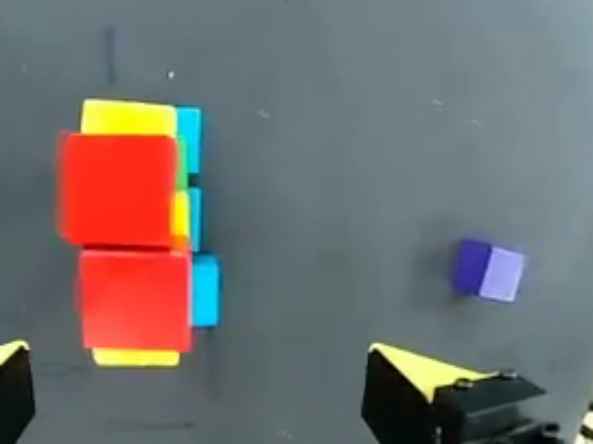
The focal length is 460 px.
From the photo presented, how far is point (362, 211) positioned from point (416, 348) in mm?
97

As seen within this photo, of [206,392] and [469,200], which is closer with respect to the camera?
[206,392]

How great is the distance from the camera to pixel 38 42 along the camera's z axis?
0.665 ft

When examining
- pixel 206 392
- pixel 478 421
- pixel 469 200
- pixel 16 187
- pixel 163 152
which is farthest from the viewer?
pixel 469 200

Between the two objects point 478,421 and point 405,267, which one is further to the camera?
point 405,267

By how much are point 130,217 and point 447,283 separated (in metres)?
0.217

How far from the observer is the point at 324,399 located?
0.878ft

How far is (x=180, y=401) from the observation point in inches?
9.71

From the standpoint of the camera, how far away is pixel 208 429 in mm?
253

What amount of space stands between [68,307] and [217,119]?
0.427 feet

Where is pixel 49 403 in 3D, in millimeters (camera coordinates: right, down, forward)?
(-139, 112, 228)

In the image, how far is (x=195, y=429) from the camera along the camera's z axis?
251 millimetres

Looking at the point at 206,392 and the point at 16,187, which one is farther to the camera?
the point at 206,392

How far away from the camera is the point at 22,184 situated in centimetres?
21.1

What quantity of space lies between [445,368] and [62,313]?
8.07 inches

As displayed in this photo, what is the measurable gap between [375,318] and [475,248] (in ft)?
0.239

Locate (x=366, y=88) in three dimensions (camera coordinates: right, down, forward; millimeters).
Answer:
(41, -73, 249)

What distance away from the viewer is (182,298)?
0.120 metres

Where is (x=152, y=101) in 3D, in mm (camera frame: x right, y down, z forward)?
(-73, -62, 222)

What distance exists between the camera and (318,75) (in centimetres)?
24.2

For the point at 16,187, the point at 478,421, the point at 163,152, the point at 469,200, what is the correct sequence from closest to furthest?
the point at 478,421 → the point at 163,152 → the point at 16,187 → the point at 469,200

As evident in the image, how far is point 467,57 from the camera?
0.264m

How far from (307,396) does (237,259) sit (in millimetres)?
97
